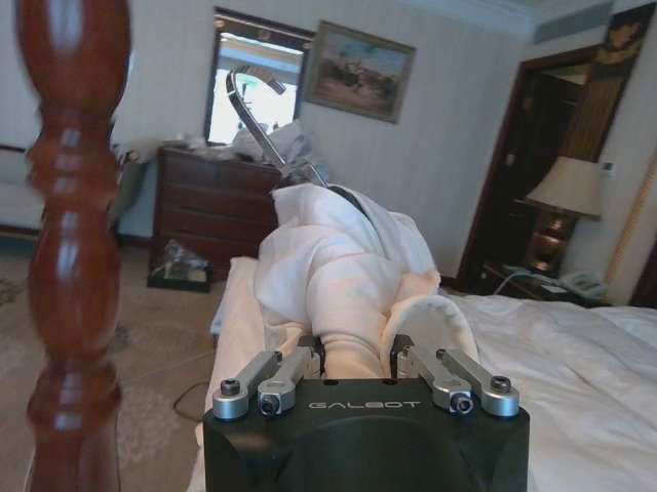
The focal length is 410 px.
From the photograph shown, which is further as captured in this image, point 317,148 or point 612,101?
point 317,148

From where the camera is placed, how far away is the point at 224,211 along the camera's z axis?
110.05 inches

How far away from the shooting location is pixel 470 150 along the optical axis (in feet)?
11.478

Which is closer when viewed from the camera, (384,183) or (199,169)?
(199,169)

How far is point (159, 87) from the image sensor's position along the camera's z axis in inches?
112.83

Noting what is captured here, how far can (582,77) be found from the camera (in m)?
3.001

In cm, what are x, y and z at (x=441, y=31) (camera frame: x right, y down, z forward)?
(87.3, -174.1, 315.6)

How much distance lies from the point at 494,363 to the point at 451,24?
2.921m

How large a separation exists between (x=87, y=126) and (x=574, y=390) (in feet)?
4.162

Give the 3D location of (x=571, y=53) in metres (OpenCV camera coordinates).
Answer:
(1.687, -1.398, 2.816)

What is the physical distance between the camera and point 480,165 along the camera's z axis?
355.9 cm

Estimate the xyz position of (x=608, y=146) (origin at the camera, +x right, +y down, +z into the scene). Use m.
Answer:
(1.685, -0.649, 2.440)

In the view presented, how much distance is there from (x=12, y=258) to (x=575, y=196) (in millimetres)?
3384

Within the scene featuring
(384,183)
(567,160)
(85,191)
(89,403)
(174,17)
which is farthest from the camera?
(384,183)

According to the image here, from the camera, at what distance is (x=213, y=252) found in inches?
112.53

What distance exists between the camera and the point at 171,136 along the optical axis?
2.975 m

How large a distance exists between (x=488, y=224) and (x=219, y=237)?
7.511ft

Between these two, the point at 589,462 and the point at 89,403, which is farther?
the point at 589,462

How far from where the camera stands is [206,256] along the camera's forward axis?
285.6 centimetres

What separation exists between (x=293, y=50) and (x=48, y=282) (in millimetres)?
3007

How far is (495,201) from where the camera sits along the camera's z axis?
11.538 ft

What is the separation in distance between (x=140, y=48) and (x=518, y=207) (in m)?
3.209

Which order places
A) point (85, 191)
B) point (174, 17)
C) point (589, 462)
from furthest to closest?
1. point (174, 17)
2. point (589, 462)
3. point (85, 191)
